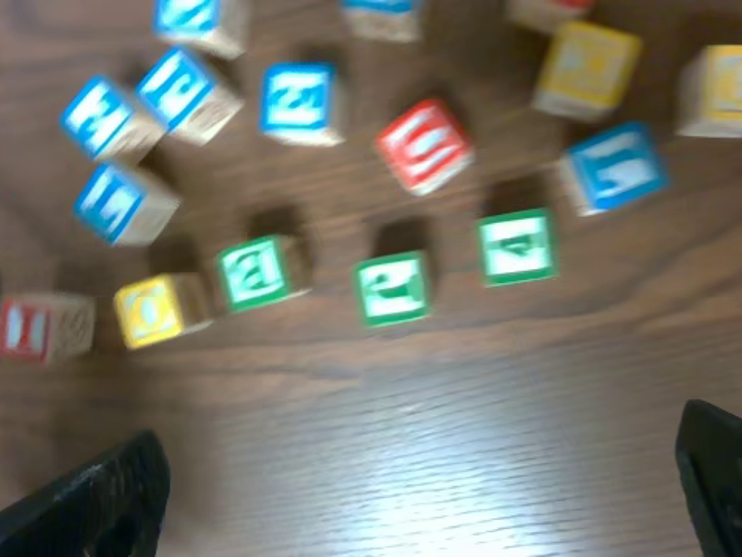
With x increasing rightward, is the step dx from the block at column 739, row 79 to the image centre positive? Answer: No
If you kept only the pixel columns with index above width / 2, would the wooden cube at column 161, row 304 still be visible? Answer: No
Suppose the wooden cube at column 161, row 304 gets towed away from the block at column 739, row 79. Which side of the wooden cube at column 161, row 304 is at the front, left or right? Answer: Left
